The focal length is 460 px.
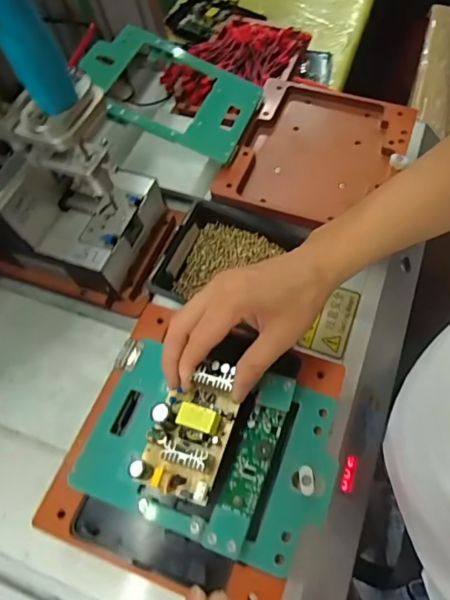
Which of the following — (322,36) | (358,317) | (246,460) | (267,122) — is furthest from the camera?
(322,36)

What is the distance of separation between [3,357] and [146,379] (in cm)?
17.1

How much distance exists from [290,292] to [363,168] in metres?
0.240

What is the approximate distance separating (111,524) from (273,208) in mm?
329

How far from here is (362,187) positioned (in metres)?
0.506

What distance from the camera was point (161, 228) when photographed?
0.554 meters

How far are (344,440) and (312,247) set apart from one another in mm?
202

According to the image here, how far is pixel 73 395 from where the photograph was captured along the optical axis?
485mm

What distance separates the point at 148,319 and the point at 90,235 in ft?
0.370

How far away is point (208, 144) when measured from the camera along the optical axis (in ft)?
1.732

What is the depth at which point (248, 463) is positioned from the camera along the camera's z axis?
0.390m

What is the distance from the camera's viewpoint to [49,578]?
44.4cm

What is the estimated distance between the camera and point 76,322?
0.517 m

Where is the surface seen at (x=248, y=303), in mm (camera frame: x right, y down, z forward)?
(19, 1, 353)

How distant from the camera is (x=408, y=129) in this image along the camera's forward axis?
0.516m

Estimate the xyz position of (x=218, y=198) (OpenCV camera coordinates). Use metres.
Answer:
(-0.006, -0.116, 0.517)

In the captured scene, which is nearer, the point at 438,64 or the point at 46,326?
the point at 46,326

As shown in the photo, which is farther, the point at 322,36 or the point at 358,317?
the point at 322,36

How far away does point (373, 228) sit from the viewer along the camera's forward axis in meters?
0.372

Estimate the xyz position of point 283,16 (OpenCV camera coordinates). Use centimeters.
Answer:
(12.5, -61.9, 94.1)

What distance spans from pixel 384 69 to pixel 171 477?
4.876 ft

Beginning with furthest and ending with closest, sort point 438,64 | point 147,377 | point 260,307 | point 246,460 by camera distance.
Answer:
point 438,64
point 147,377
point 246,460
point 260,307

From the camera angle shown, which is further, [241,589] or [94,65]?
[94,65]
